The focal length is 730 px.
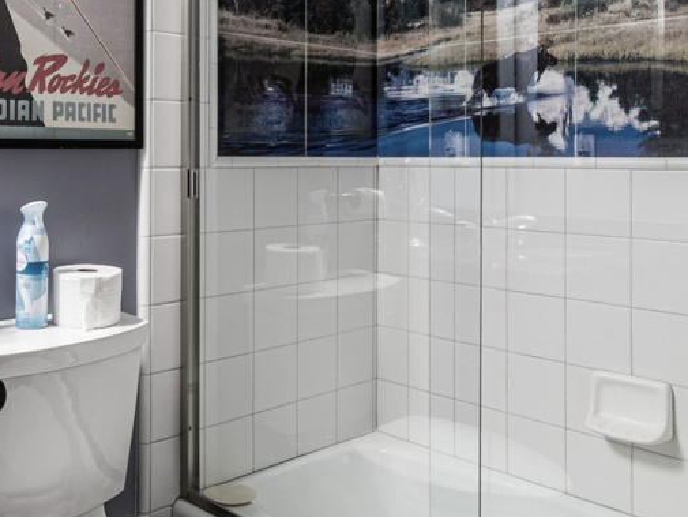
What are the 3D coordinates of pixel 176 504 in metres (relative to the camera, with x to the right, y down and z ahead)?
(-0.41, 0.59, 1.80)

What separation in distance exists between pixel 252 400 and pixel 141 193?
0.56 m

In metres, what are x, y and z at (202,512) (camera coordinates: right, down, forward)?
(-0.34, 0.59, 1.75)

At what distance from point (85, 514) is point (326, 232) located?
798 millimetres

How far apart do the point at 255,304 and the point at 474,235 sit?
0.54m

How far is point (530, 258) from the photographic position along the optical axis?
189 centimetres

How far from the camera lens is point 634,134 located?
174 centimetres

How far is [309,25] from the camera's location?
1673 millimetres

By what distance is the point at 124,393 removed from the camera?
4.85 feet

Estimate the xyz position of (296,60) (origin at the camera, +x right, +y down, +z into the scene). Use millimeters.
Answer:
(-113, -461, 1676)

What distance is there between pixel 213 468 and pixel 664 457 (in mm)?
1032

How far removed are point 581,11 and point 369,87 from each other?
0.53 m

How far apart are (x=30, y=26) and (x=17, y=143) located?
9.5 inches

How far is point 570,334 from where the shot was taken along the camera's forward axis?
1.86 meters

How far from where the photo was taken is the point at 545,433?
6.25 feet

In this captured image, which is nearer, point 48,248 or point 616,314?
point 48,248

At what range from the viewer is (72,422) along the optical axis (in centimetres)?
138

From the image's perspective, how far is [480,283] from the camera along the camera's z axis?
1682 mm

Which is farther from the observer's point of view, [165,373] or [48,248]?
[165,373]

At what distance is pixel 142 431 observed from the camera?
172 centimetres
